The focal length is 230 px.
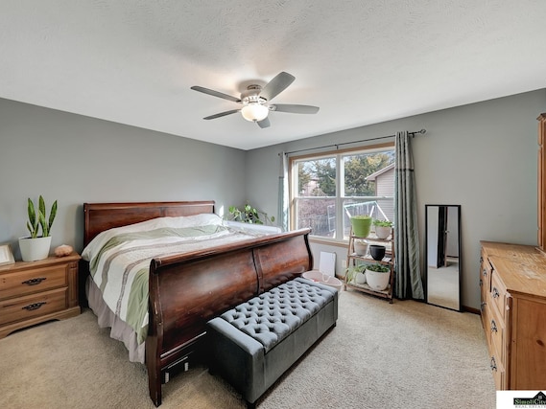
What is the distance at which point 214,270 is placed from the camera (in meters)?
1.98

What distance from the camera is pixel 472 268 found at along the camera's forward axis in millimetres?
2944

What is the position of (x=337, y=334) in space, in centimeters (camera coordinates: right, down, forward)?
(63, 132, 237)

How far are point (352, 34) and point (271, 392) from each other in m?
2.54

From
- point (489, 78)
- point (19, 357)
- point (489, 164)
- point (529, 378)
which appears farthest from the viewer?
point (489, 164)

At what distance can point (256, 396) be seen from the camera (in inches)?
58.4

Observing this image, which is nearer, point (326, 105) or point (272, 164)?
point (326, 105)

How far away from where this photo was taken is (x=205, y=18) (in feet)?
4.52

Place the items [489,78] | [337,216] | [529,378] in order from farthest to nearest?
1. [337,216]
2. [489,78]
3. [529,378]

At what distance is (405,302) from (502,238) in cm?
129

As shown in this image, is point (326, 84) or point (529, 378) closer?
point (529, 378)

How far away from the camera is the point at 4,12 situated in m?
1.26

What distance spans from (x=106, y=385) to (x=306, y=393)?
58.1 inches

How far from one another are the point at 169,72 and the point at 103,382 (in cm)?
254

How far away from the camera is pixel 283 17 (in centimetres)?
139

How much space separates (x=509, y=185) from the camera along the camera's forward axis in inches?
107

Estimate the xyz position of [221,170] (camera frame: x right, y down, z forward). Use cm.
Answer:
(-111, -73, 474)

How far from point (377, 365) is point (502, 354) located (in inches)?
32.0

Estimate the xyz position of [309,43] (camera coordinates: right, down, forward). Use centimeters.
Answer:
(25, -114, 163)

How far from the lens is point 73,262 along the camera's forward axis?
2.55 metres

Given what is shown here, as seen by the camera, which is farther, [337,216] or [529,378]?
[337,216]

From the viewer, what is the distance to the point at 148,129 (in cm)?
358

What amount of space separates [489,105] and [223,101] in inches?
120
